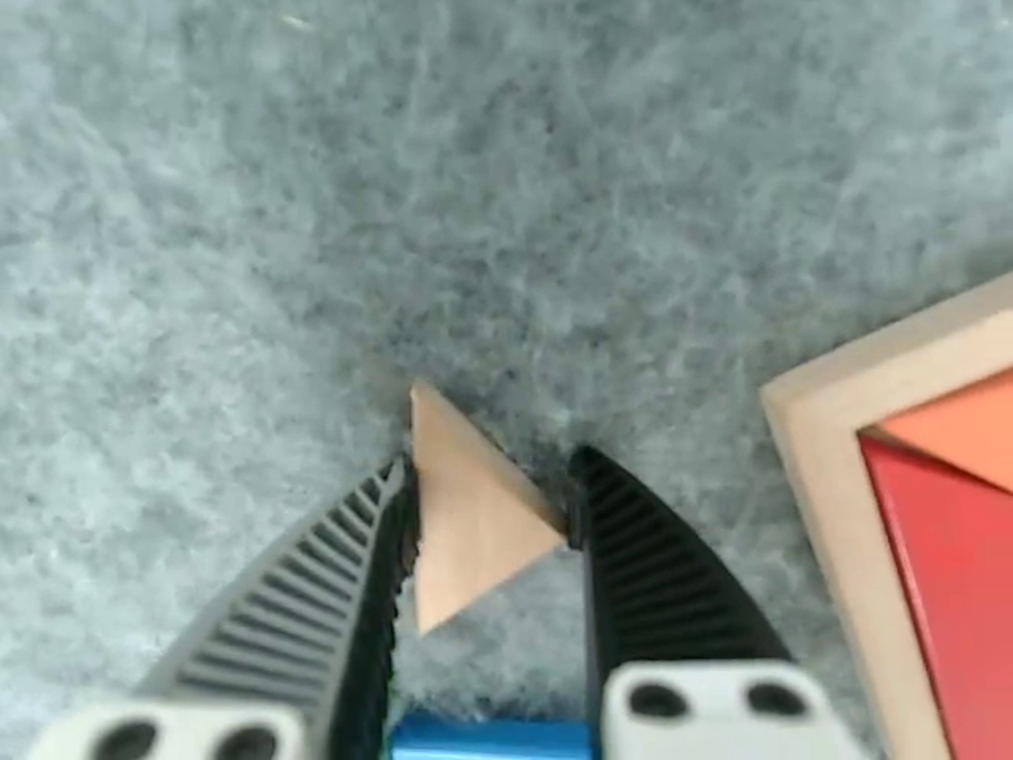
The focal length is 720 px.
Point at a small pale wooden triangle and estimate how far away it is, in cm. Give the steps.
Location: (466, 515)
Opposite edges: (420, 507), (548, 505)
Apparent size = √((548 − 420)² + (507 − 505)²) = 128 px
Real size ≈ 2.0 cm
Depth = focal length × real size ÷ apparent size = 720 × 2.0 ÷ 128 = 11.2 cm
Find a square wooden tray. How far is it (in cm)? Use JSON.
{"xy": [815, 445], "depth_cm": 10.8}
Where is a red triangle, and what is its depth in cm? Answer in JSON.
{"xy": [950, 585], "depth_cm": 11.7}
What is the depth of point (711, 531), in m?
0.121
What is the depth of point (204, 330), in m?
0.107
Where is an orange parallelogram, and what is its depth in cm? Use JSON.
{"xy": [959, 434], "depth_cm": 10.7}
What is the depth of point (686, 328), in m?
0.106
